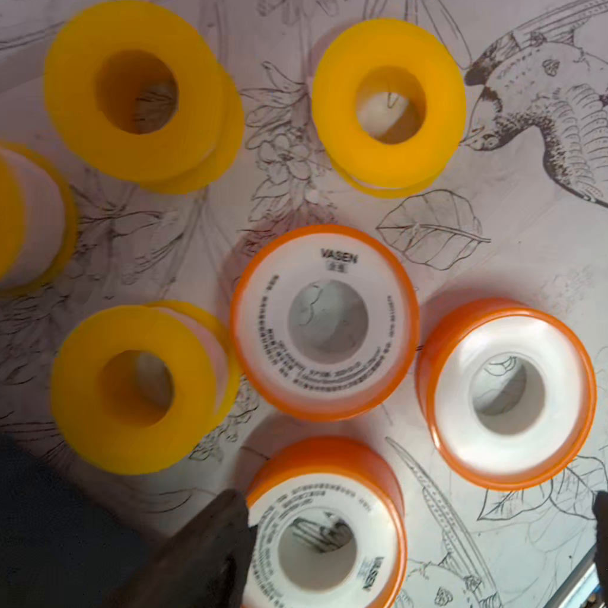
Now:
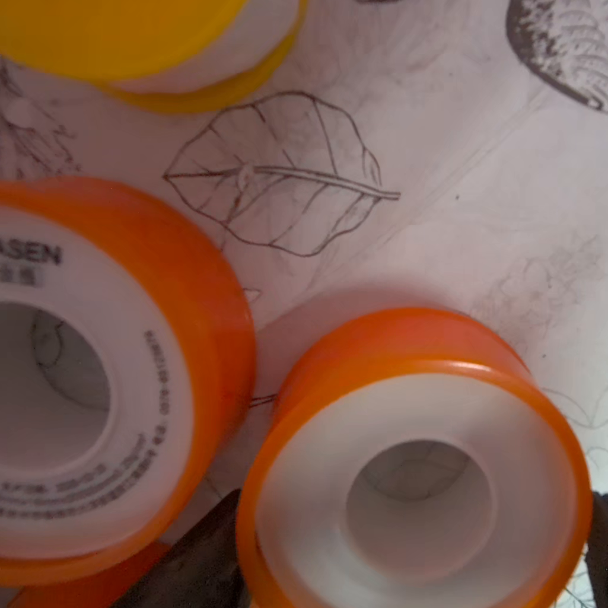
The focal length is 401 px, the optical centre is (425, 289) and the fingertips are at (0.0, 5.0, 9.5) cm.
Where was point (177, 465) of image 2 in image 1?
[393, 364]
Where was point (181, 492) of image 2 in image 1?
[394, 378]
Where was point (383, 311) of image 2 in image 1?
[482, 298]
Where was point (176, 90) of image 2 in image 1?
[391, 188]
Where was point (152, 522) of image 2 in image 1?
[379, 395]
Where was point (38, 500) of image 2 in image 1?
[325, 380]
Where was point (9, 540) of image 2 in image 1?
[308, 401]
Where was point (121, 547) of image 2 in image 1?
[362, 407]
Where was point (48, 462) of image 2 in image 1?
[333, 360]
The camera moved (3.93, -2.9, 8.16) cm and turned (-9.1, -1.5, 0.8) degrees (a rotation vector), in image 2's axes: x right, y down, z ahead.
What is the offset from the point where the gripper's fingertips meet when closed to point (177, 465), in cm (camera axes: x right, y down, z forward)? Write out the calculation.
Same point in image 1: (393, 364)
Lens distortion: small
Corrected for the turn = (393, 364) rotated by (9.1, 1.5, -0.8) degrees = (405, 300)
Shift in x = 405 - 177 = 228 px
Pixels from centre = 405 - 425 = -20 px
Depth = (focal length * move right - pixels from centre * move ahead) / shift = (401 * 3.93 - (-20) * 8.16) / 228 = (1575.93 - (-163.2)) / 228 = 1739.13 / 228 = 7.6 cm
Right of the camera = (x - centre x) * depth / focal length = (177 - 425) * 7.6 / 401 = -4.7 cm
Down from the camera = (y - centre y) * depth / focal length = (465 - 289) * 7.6 / 401 = 3.3 cm
From the fingertips = (right, down, depth) - fingertips = (-4.7, 3.3, 7.6) - (0.0, 5.0, 9.5) = (-4.7, -1.7, -1.9) cm
Would the fingertips close on that exact spot? no
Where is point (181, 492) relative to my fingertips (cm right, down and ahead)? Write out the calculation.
Same point in image 1: (394, 378)
Lens distortion: small
Corrected for the turn = (394, 378) rotated by (9.1, 1.5, -0.8) degrees = (406, 313)
Shift in x = 406 - 181 = 225 px
Pixels from centre = 406 - 425 = -19 px
Depth = (focal length * move right - pixels from centre * move ahead) / shift = (401 * 3.93 - (-19) * 8.16) / 225 = (1575.93 - (-155.04)) / 225 = 1730.97 / 225 = 7.7 cm
Right of the camera ≈ -4.7 cm
Down from the camera ≈ 3.7 cm
From the fingertips = (right, down, depth) - fingertips = (-4.7, 3.7, 7.7) - (0.0, 5.0, 9.5) = (-4.7, -1.3, -1.8) cm
Would the fingertips close on that exact spot? no
